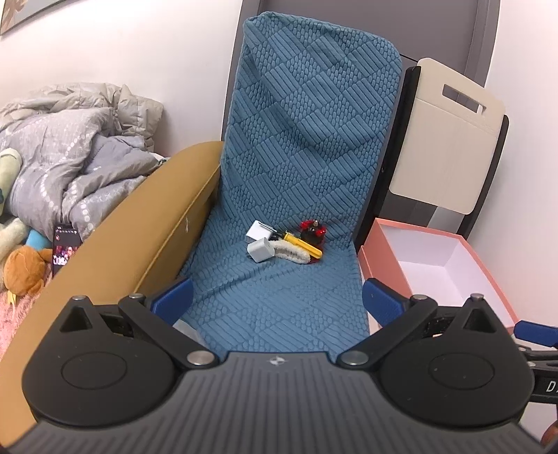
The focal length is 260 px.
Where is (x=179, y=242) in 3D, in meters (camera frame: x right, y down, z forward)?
(-0.164, 0.035, 0.409)

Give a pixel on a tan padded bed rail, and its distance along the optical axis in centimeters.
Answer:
[115, 251], 30.7 centimeters

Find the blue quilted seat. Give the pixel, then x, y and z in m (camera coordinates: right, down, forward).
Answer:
[279, 300], at (0.001, 0.152, 0.483)

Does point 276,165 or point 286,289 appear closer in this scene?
point 286,289

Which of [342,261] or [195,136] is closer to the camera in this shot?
[342,261]

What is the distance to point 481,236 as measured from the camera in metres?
0.68

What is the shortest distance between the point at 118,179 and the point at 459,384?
0.61 m

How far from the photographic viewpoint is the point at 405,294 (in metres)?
0.40

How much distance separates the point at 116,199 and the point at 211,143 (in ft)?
0.90

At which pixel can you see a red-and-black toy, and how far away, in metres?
[313, 231], 0.579 metres

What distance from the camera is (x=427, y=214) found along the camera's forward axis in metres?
1.05

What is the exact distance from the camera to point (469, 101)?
451 mm

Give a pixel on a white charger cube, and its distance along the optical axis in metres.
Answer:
(259, 250), 0.542 metres

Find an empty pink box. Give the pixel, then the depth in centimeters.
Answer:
(443,265), 66.3 centimeters

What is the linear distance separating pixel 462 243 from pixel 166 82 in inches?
43.53

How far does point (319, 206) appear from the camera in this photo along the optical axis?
607 millimetres

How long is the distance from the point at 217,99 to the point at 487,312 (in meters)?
0.95

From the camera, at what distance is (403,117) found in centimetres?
48.9

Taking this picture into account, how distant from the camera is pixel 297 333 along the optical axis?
16.77 inches

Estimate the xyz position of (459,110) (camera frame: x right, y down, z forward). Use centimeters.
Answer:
(42.2, -25.7, 46.3)

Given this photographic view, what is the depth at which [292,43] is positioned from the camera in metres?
0.45

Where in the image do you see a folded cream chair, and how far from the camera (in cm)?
(446, 140), 50.1 cm

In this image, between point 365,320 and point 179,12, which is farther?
point 179,12
